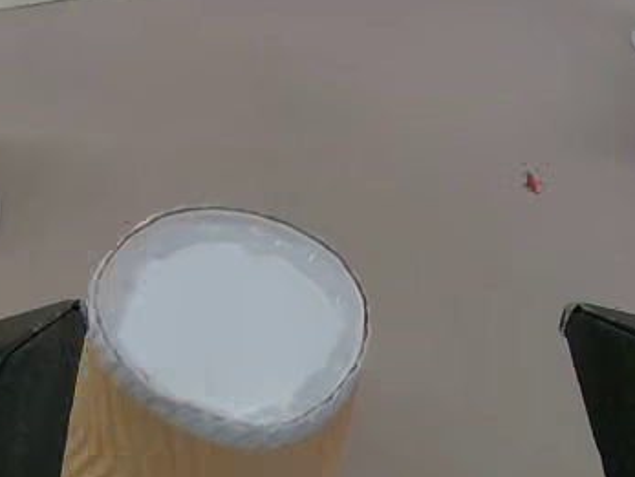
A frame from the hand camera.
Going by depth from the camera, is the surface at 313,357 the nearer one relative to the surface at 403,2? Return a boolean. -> True
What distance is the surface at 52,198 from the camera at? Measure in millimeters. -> 253 millimetres.
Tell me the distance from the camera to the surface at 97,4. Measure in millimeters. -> 356 millimetres.
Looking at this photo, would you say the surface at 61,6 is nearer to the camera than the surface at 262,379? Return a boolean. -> False
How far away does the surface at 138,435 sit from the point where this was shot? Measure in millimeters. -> 124 millimetres.
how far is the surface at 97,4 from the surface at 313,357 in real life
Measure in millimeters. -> 285 millimetres.
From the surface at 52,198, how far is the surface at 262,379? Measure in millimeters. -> 158 millimetres.
